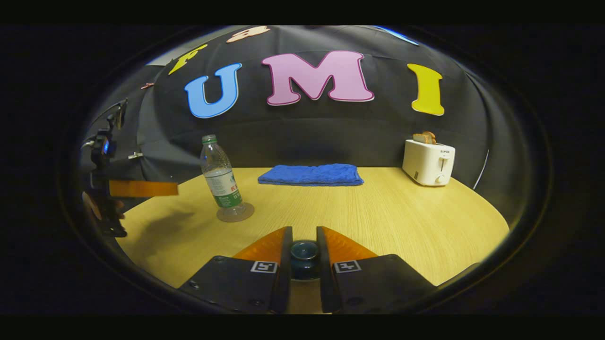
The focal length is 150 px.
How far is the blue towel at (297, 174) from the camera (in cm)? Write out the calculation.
Actual size ≈ 36.9 cm
Endpoints: (262, 174), (358, 174)
Size in pixels = 358 - 262 = 96 px
Depth = focal length · actual size / size in pixels = 150 · 36.9 / 96 = 57.7 cm
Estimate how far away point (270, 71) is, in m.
0.465
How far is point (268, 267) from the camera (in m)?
0.067
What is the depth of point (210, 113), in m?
0.572
